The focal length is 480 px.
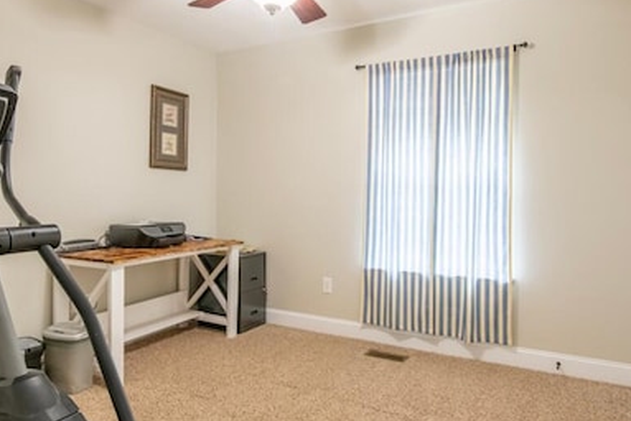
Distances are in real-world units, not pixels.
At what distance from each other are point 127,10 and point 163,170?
4.03 ft

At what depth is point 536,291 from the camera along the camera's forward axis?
316 cm

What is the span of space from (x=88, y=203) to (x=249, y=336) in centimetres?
155

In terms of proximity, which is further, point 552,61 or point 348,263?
point 348,263

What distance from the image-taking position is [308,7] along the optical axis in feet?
8.23

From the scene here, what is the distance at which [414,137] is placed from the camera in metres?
3.48

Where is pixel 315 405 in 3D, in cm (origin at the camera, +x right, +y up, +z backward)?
(0, -103, -262)

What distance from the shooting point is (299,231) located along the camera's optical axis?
158 inches

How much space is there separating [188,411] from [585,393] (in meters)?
2.18

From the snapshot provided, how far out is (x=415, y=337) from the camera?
140 inches

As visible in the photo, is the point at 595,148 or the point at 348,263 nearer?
the point at 595,148

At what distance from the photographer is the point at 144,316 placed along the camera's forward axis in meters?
3.69

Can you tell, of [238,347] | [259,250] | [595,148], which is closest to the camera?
[595,148]

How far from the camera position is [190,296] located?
4078 millimetres

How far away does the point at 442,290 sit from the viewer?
341 cm

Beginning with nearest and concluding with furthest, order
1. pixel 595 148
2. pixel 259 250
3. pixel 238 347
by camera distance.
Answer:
1. pixel 595 148
2. pixel 238 347
3. pixel 259 250

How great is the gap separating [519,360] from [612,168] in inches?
52.6

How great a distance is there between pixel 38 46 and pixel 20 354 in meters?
2.40

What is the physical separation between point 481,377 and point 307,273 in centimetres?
152

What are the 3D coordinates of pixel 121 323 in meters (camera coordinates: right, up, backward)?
(-1.14, -0.65, -2.82)

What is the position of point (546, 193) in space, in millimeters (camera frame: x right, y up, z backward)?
(1451, 116, -3098)

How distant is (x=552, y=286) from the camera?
123 inches
